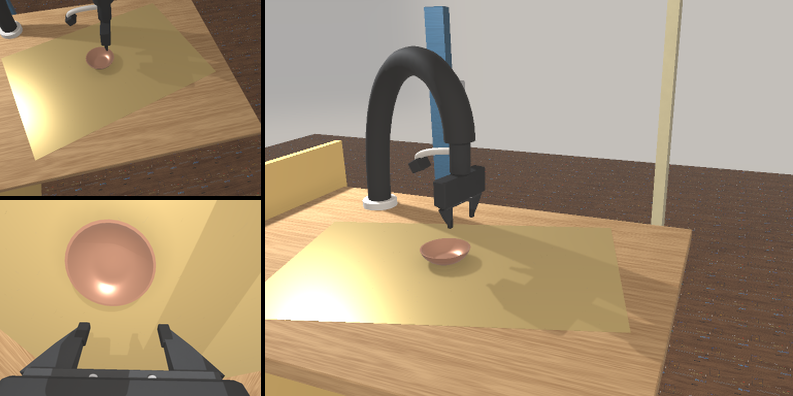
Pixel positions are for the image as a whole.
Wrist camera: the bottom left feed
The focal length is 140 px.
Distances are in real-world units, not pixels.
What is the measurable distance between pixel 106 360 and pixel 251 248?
1.007 feet

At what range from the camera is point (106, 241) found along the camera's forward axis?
16.7cm

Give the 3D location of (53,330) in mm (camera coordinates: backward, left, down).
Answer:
(-254, 140, 59)

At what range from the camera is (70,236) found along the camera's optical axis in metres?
0.167

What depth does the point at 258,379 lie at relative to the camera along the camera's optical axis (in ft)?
1.148

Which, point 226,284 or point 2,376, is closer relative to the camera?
point 226,284

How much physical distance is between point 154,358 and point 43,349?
0.744ft

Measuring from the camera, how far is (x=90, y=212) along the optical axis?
0.153 m

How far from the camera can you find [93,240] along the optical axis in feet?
0.529

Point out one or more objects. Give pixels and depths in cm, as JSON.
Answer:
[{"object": "bowl", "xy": [110, 262], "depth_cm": 18.2}]

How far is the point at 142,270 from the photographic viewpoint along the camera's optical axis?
0.180 m

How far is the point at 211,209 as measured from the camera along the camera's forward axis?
15.5 centimetres

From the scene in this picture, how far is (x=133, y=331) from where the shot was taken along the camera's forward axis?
25.8 cm

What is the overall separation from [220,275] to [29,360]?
0.396 m

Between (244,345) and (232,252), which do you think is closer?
(232,252)

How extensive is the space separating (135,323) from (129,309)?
0.032 meters

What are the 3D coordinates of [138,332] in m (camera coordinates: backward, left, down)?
(-0.259, -0.014, 0.062)
